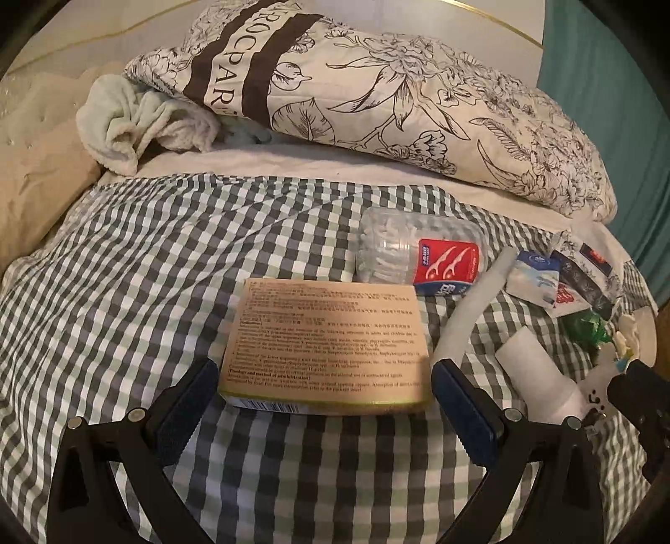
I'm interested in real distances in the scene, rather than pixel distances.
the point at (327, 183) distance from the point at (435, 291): 18.0cm.
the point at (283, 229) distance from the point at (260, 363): 13.1cm.
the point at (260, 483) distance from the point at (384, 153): 37.0cm.
